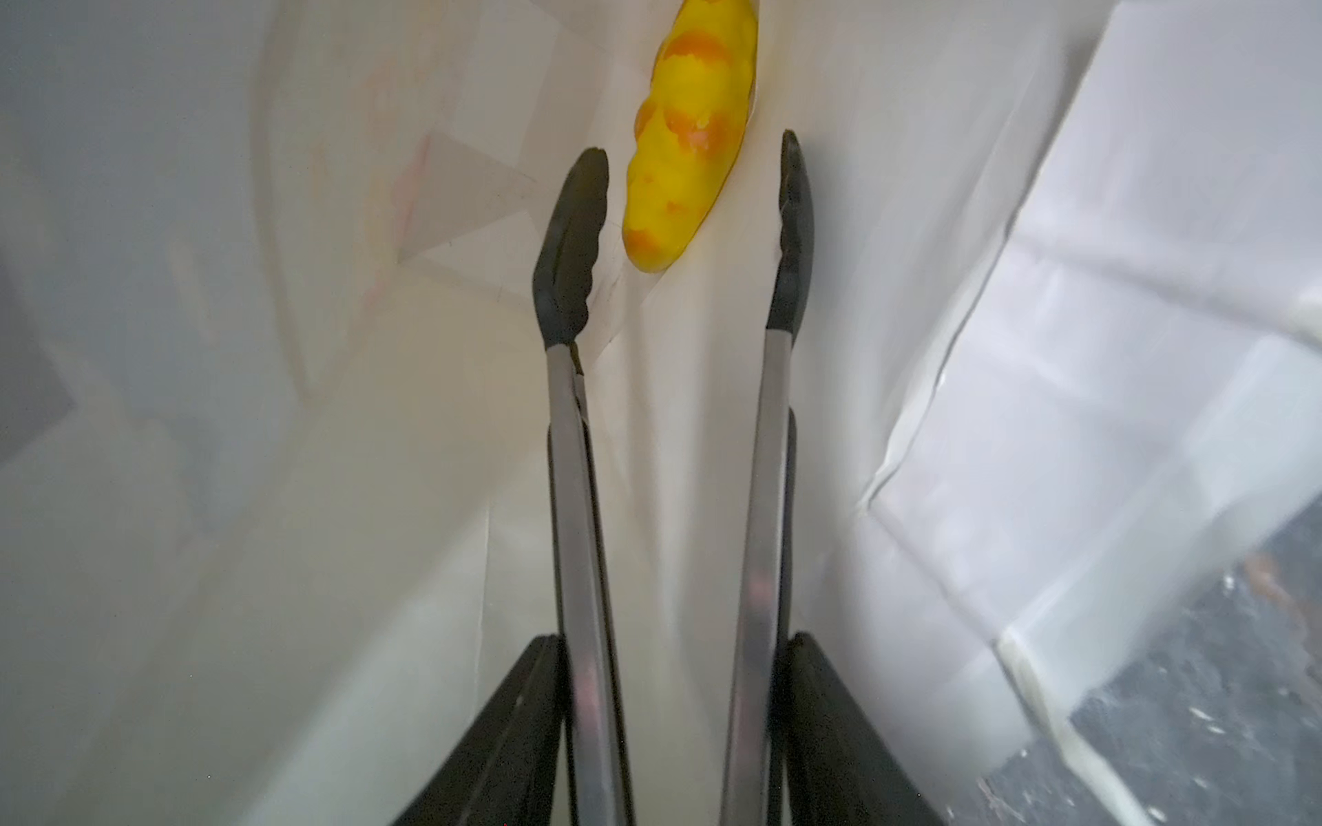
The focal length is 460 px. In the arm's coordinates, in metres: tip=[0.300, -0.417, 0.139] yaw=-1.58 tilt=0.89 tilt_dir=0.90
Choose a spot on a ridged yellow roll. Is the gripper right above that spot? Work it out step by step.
Ridged yellow roll: at (690, 122)
Spot straight below the gripper: (667, 666)
Offset right in the picture ~ -0.069 m, after correcting for the viewing angle (in raw pixels, the point is right of the landing spot)
Offset up in the picture ~ 0.173 m
Picture right, in the arm's axes = (cos(yaw), sin(yaw)) = (cos(-1.58), sin(-1.58)) = (-0.009, -1.000)
Picture up, in the arm's axes = (-sin(yaw), cos(yaw)) = (1.000, -0.009)
Move = offset right * picture right + offset up * picture up = -0.069 * (-0.009, -1.000) + 0.173 * (1.000, -0.009) = (0.174, 0.067) m
Goal = tip + move = (0.300, -0.417) + (0.174, 0.067) = (0.474, -0.350) m
Length of the move = sqrt(0.174**2 + 0.067**2) = 0.186 m
Lined up (within 0.02 m)? 0.186 >= 0.02, so no
